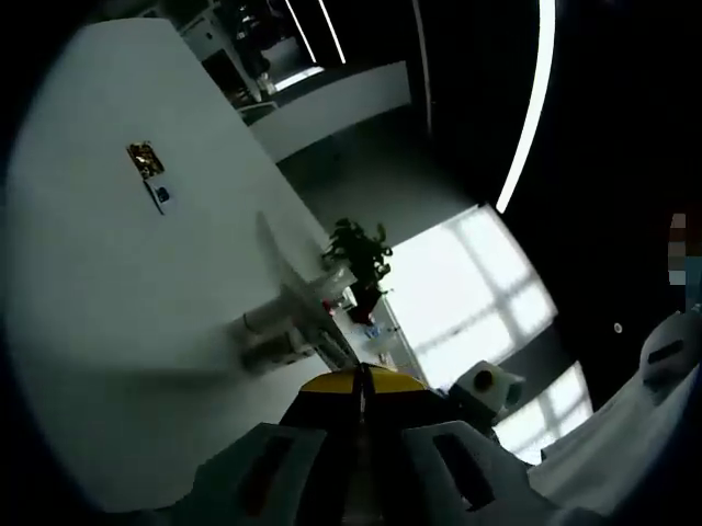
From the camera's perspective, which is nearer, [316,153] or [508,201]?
[508,201]

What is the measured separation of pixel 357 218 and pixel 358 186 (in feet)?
1.668

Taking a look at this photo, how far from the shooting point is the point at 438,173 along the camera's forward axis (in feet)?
9.717

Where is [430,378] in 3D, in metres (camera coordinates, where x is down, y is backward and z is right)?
(1.217, -2.146, 0.786)

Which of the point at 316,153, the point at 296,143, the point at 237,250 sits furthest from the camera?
the point at 316,153

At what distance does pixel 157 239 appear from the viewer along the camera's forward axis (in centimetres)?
20.8

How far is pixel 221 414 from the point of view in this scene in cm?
18.0

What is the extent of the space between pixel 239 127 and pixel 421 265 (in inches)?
91.85

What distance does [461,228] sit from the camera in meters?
2.691

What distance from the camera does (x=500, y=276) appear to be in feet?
7.723

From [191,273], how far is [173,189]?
146mm

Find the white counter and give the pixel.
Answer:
(98, 285)

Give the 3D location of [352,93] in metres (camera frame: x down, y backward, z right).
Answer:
(-2.127, -2.359, -0.040)

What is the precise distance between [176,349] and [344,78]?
9.906 ft

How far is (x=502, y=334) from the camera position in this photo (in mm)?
2100

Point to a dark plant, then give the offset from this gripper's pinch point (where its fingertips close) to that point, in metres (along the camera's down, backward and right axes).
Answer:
(359,254), offset (-0.089, -0.960, 0.018)

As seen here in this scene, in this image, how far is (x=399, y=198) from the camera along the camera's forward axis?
294.0 centimetres

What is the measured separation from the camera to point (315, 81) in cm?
225.6

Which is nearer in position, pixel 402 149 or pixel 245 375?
pixel 245 375
